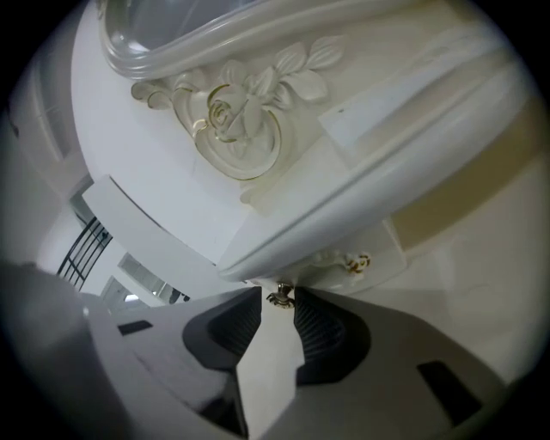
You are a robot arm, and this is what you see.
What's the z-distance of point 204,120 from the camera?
Approx. 5.2 in.
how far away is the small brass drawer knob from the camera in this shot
Approx. 4.0 in.
